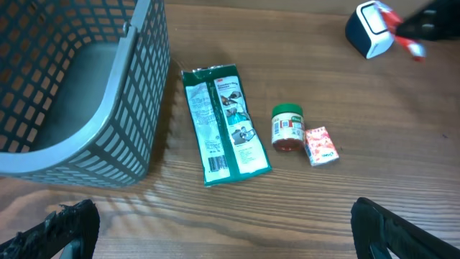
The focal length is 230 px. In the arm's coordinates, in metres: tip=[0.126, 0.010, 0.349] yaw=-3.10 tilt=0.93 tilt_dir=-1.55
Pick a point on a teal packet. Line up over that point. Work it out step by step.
Teal packet: at (232, 150)
Where the gripper would land: (224, 240)
Gap right in the image: about 0.013 m
Gap up in the image: about 0.170 m
Image right, in the arm's axes = (cos(yaw), sin(yaw)) = (cos(-3.10), sin(-3.10)) = (-0.999, -0.042)
Image up, in the arm's axes = (-sin(yaw), cos(yaw)) = (0.042, -0.999)
Move = gap right * image right + gap up * image up = 0.013 * (-0.999, -0.042) + 0.170 * (0.042, -0.999) = (-0.006, -0.170) m
New position = tip + move = (0.126, 0.010) + (-0.006, -0.170) = (0.120, -0.160) m
Length of the move = sqrt((-0.006)^2 + (-0.170)^2) = 0.170 m
Lined up before the move (within 0.02 m)? 0.170 >= 0.02, so no
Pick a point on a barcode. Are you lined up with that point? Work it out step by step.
Barcode: at (218, 162)
Where the gripper would land: (224, 240)
Gap right in the image: about -0.015 m
Gap up in the image: about 0.142 m
Image right, in the arm's axes = (cos(yaw), sin(yaw)) = (cos(-3.10), sin(-3.10)) = (-0.999, -0.042)
Image up, in the arm's axes = (-sin(yaw), cos(yaw)) = (0.042, -0.999)
Move = gap right * image right + gap up * image up = -0.015 * (-0.999, -0.042) + 0.142 * (0.042, -0.999) = (0.021, -0.141) m
New position = tip + move = (0.126, 0.010) + (0.021, -0.141) = (0.147, -0.131) m
Length of the move = sqrt(0.021^2 + (-0.141)^2) = 0.143 m
Lined up (within 0.02 m)? 0.143 >= 0.02, so no
